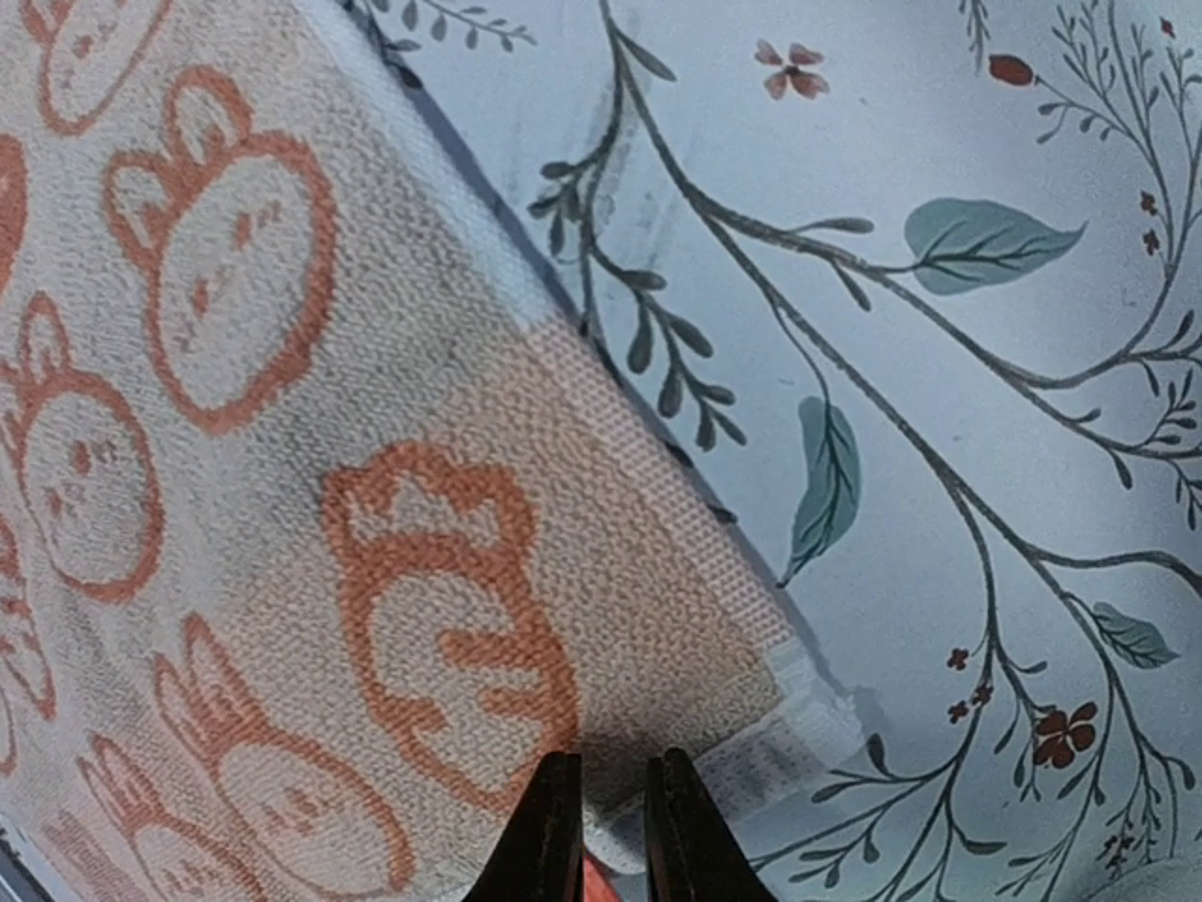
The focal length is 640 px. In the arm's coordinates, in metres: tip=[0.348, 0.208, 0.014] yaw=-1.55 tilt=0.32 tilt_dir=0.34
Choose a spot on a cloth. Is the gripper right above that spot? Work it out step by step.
Cloth: pixel (352, 549)
Going straight down, the gripper lands at: (615, 759)
Offset right in the image ≈ -0.040 m
Offset up in the image ≈ 0.037 m
Image right, in the arm's axes = (cos(yaw), sin(yaw)) = (cos(-1.55), sin(-1.55)) = (0.021, -1.000)
Image up, in the arm's axes = (-sin(yaw), cos(yaw)) = (1.000, 0.021)
Move = offset right * image right + offset up * image up = -0.040 * (0.021, -1.000) + 0.037 * (1.000, 0.021) = (0.036, 0.041) m
Target = tip + move = (0.348, 0.208) + (0.036, 0.041) = (0.384, 0.249) m
Length of the move = sqrt(0.036^2 + 0.041^2) = 0.055 m
Lined up (within 0.02 m)? 0.055 >= 0.02, so no
